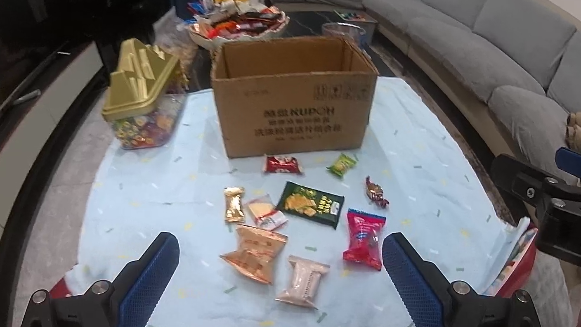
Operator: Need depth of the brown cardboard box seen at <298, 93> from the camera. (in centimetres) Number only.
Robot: 33.6
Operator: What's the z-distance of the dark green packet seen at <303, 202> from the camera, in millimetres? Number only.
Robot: 350
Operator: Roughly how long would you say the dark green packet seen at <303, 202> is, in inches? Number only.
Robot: 3.4
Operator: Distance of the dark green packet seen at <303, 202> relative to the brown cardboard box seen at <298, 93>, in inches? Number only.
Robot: 5.9
